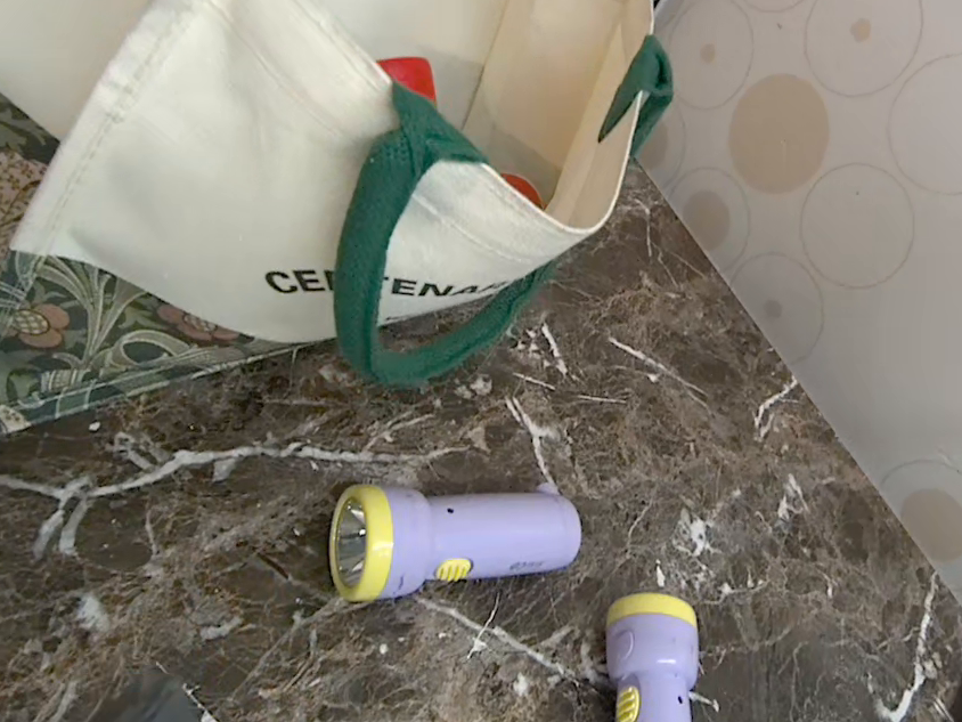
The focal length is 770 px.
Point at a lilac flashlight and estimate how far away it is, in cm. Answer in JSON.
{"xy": [401, 535], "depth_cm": 32.7}
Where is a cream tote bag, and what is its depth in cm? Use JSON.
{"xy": [188, 199], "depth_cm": 26.4}
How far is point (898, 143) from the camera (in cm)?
64.9
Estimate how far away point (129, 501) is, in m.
0.322
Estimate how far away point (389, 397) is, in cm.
42.4
